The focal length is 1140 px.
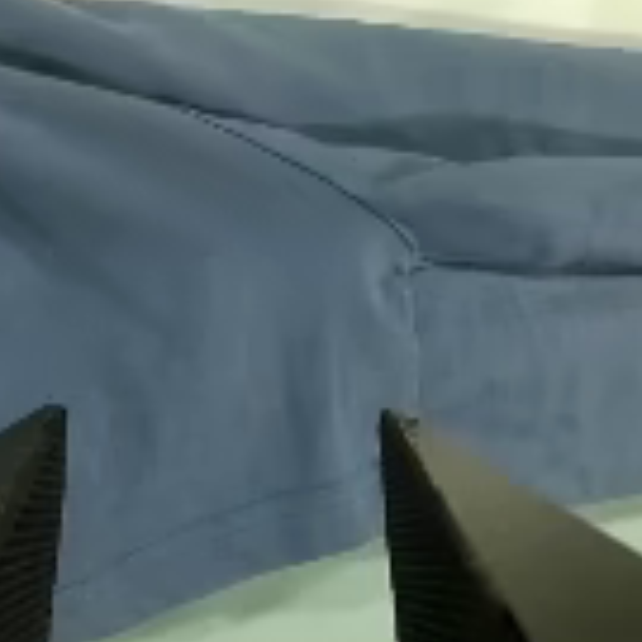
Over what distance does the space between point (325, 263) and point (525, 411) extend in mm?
97

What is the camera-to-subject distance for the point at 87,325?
0.321 metres

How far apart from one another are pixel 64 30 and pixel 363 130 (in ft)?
0.345

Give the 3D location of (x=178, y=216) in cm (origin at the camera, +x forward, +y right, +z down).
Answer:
(33.2, -4.2, -3.1)

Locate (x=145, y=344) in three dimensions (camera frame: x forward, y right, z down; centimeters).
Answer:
(32.8, -5.1, 0.7)

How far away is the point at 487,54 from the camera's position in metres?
0.405

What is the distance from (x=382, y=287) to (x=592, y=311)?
95mm

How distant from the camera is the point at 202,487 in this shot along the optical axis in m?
0.336

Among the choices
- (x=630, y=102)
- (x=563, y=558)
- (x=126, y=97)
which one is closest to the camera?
(x=563, y=558)

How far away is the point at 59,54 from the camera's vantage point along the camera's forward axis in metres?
0.321

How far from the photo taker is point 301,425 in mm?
352

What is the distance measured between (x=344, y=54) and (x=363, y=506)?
14.6 centimetres

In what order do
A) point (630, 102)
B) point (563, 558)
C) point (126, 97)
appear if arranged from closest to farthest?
point (563, 558) < point (126, 97) < point (630, 102)

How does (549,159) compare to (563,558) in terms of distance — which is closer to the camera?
(563,558)

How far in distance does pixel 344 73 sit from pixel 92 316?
11.9 centimetres

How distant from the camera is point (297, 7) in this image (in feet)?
1.200

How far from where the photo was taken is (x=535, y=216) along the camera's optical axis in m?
0.403

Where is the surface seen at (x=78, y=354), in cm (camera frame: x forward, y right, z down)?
(31.9, -6.8, 0.9)

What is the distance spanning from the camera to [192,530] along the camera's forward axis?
0.334 m

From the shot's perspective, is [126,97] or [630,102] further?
[630,102]

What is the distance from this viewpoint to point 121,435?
32.4cm

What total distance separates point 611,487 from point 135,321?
0.193 m

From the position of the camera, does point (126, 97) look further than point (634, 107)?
No
